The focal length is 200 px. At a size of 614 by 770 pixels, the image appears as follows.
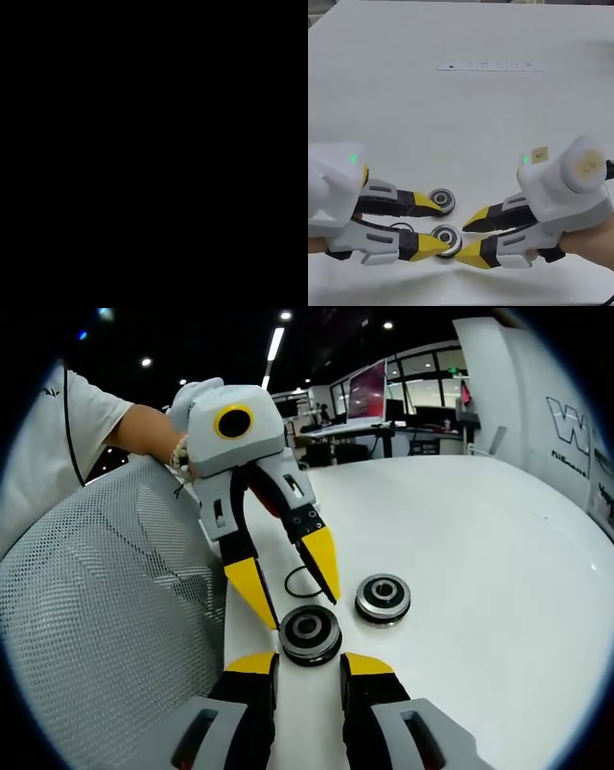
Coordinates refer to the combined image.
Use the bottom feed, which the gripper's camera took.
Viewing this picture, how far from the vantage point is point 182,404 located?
103 millimetres

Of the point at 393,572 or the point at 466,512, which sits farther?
the point at 466,512

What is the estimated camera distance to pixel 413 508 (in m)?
0.26

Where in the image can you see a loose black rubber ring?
(291,582)

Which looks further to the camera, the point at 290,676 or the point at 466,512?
the point at 466,512

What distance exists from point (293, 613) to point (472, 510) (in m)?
0.29

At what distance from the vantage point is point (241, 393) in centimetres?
10.2

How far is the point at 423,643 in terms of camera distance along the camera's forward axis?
4.55 inches

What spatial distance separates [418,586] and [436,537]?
8.5 centimetres

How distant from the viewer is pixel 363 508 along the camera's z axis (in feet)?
0.93

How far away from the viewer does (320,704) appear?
99 millimetres

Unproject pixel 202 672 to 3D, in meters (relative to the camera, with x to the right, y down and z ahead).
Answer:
(-0.092, 0.105, 0.134)

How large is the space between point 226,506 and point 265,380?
4523 mm

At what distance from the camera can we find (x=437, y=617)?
0.13 meters

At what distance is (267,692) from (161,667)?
10.2 cm

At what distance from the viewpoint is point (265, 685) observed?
7.2 cm

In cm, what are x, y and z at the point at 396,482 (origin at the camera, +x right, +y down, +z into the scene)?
(16.6, -12.9, 35.0)

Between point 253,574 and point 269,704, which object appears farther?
point 253,574
